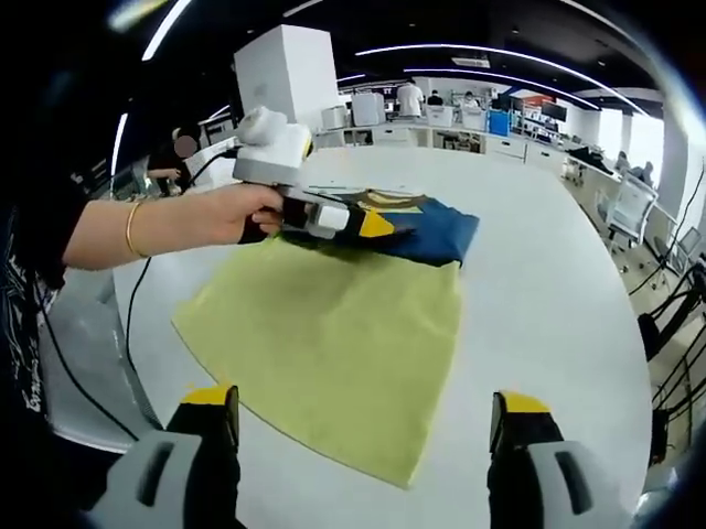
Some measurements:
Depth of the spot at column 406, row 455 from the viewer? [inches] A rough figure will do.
5 in
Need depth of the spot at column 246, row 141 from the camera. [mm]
160 mm
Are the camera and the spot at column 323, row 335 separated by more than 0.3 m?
no
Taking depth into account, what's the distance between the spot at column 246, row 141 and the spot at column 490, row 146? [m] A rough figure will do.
2.21 m
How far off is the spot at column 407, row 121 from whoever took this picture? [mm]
2091 mm
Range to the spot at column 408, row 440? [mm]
138 mm
